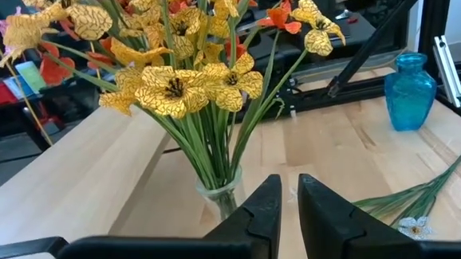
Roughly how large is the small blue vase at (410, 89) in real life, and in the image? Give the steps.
Physical span ≈ 13.4 cm
Endpoints: (406, 53), (416, 129)
Span in pixels = sqrt((416 - 406)^2 + (129 - 53)^2) = 77 px
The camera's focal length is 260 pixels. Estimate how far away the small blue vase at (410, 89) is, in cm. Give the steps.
Depth = focal length * physical span / span in pixels = 260 * 13.4 / 77 = 45.2 cm
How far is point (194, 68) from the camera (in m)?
0.152
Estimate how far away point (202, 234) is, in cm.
37.2
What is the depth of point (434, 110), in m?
0.511
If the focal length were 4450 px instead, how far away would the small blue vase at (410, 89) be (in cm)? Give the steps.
Depth = focal length * physical span / span in pixels = 4450 * 13.4 / 77 = 774.4 cm
